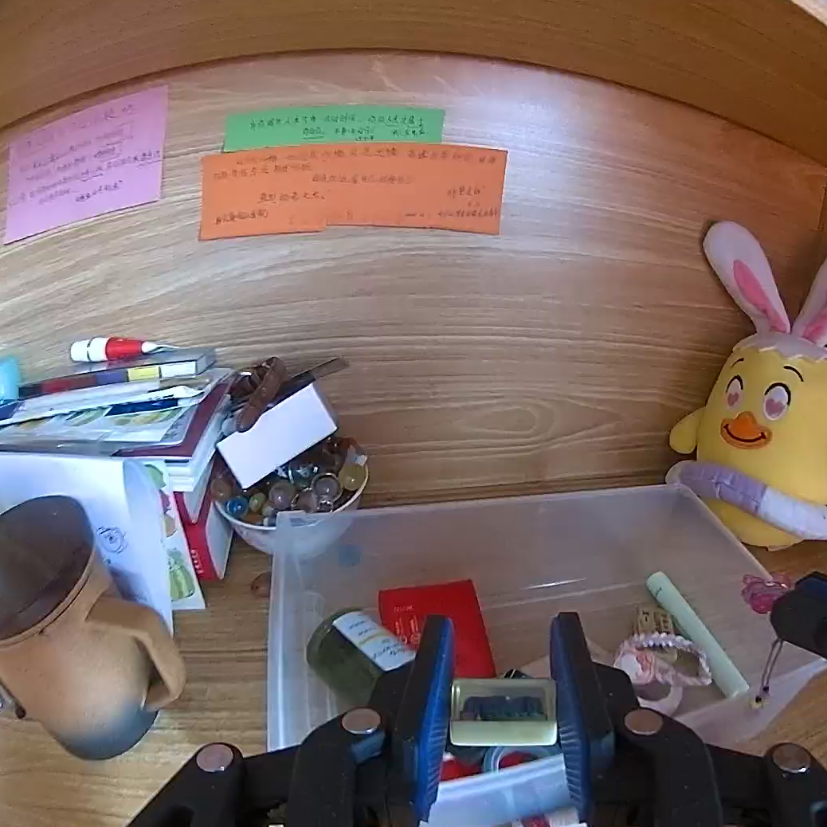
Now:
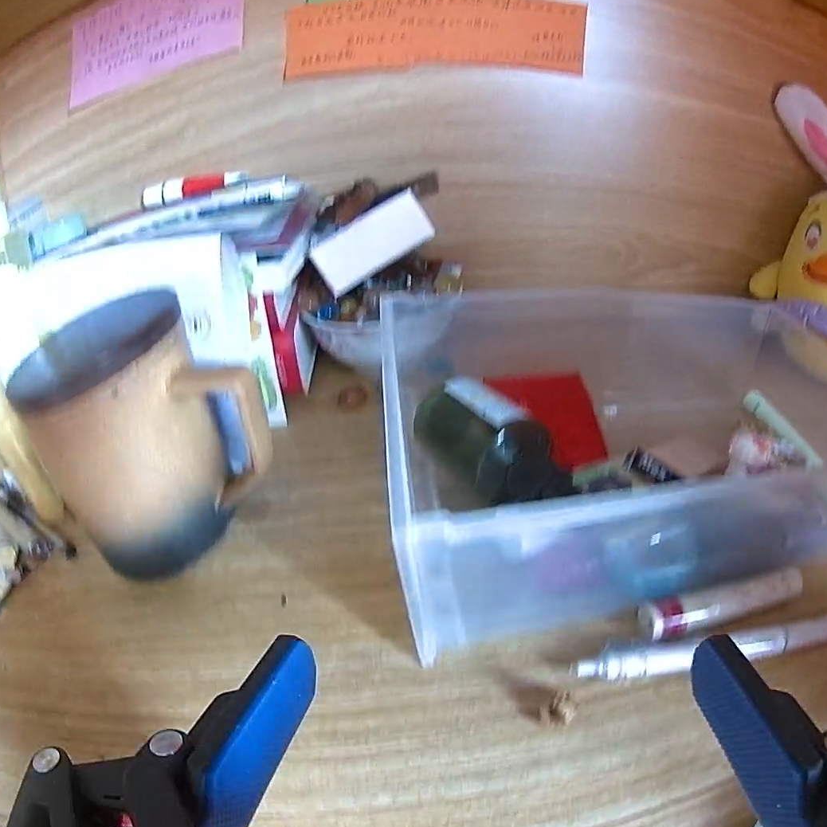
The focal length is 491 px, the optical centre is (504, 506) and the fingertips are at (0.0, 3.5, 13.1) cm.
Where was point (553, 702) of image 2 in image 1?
out of view
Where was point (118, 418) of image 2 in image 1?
[46, 650]
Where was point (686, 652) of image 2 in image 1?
out of view
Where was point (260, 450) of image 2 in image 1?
[173, 680]
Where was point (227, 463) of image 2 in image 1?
[147, 672]
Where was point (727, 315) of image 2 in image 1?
[633, 501]
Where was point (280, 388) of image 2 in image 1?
[196, 576]
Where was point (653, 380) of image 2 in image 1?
[554, 568]
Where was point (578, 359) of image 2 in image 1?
[474, 562]
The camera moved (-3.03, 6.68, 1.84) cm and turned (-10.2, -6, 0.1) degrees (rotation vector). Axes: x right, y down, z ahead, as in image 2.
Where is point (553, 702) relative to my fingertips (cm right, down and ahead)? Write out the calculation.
In image 1: out of view, so can't triangulate
Estimated depth ~ 17.0 cm
Right of the camera ~ 1.8 cm
Down from the camera ~ 7.2 cm
From the fingertips = (right, down, depth) - fingertips = (1.8, 7.2, 17.0) - (0.0, 3.5, 13.1) = (1.8, 3.7, 3.9) cm
Between the fingers? no
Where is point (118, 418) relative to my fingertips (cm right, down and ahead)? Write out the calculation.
In image 1: (46, 650)
Lens distortion: too large to triangulate
Estimated depth ~ 13.7 cm
Right of the camera ~ -14.2 cm
Down from the camera ~ -3.2 cm
From the fingertips = (right, down, depth) - fingertips = (-14.2, -3.2, 13.7) - (0.0, 3.5, 13.1) = (-14.2, -6.7, 0.6) cm
Between the fingers? no
